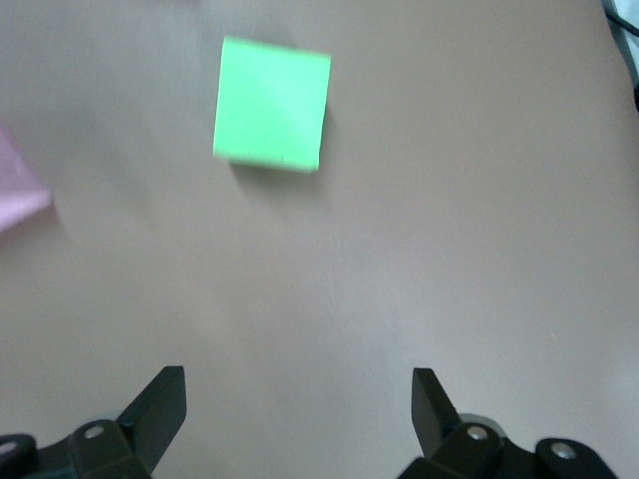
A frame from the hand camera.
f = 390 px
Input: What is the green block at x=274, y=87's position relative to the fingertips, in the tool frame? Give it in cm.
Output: Left 1.7 cm, up 14.4 cm, forward 6.2 cm.
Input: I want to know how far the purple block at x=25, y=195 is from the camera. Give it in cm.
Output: Roughly 25.1 cm.
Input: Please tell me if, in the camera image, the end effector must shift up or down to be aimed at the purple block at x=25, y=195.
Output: Up.
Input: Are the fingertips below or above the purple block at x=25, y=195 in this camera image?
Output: Below.
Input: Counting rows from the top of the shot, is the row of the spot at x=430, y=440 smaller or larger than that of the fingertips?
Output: Larger.
